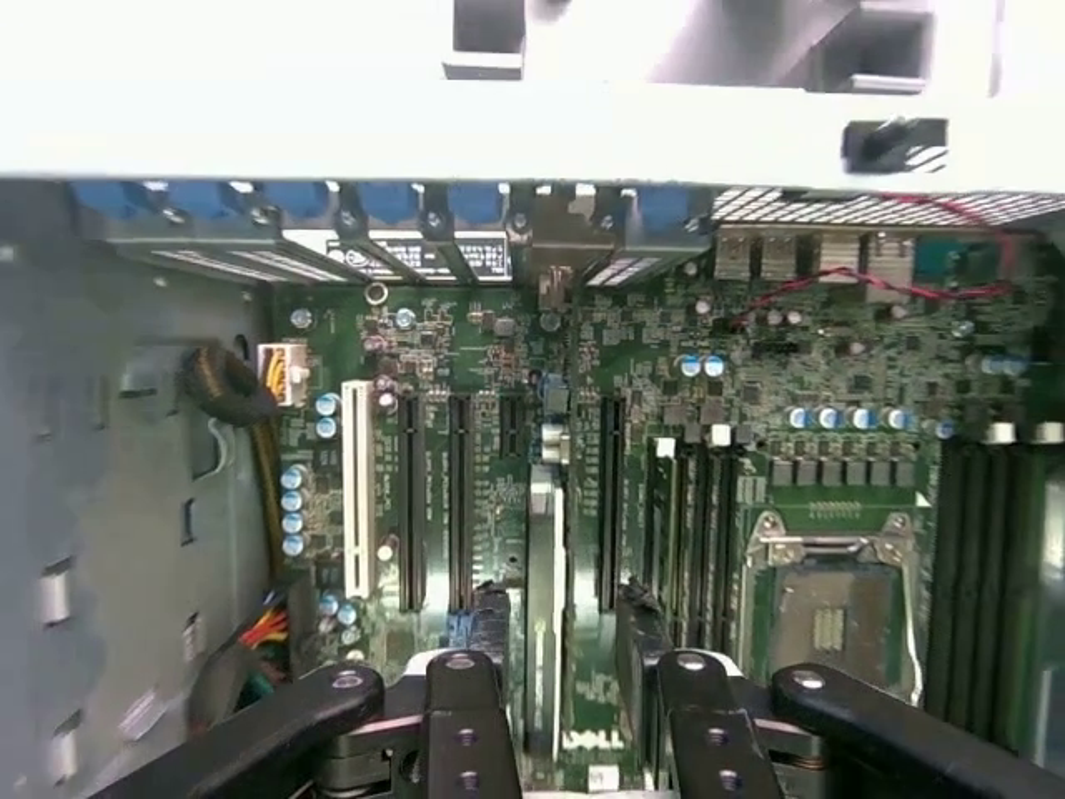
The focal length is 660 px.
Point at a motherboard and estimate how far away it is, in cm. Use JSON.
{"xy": [711, 440], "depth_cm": 25.5}
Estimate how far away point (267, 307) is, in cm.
26.2
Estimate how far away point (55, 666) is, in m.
0.150
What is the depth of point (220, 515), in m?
0.233
